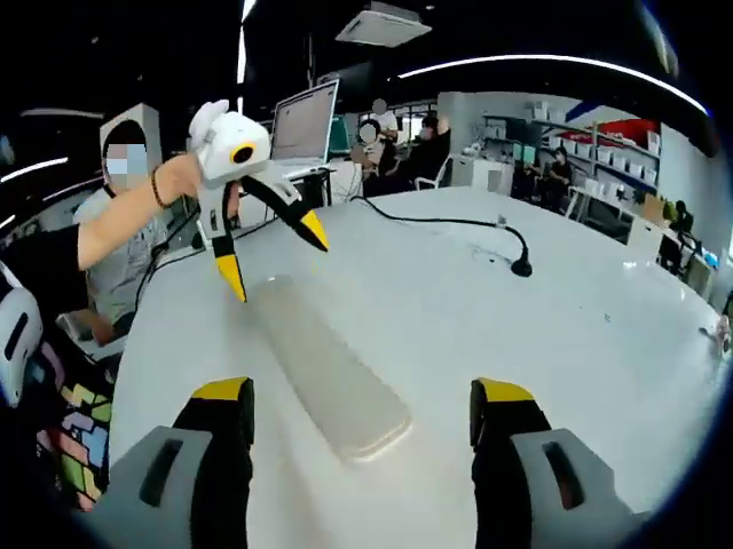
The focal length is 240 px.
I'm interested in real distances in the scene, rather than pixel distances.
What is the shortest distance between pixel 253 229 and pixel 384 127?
2641mm

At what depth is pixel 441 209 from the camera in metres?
0.62

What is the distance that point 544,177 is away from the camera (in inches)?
111.63

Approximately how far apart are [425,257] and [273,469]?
348mm

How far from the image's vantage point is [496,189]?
3.04 m

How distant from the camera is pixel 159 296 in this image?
0.32m

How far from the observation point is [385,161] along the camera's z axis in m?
2.56

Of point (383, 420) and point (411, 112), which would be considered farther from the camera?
point (411, 112)

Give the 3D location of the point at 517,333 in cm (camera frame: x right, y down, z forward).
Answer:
(16.7, 6.4, 21.8)

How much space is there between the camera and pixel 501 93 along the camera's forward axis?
3280 mm

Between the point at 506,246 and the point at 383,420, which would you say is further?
the point at 506,246

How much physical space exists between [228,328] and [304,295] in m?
0.11

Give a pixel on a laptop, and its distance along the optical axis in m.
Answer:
[302,120], 0.601 m

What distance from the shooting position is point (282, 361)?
0.702ft

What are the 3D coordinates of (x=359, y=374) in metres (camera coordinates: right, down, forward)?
(-0.004, 0.088, 0.199)

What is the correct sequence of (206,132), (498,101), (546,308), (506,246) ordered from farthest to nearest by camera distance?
(498,101) → (506,246) → (546,308) → (206,132)

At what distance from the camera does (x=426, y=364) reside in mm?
203

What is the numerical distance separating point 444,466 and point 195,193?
0.35m
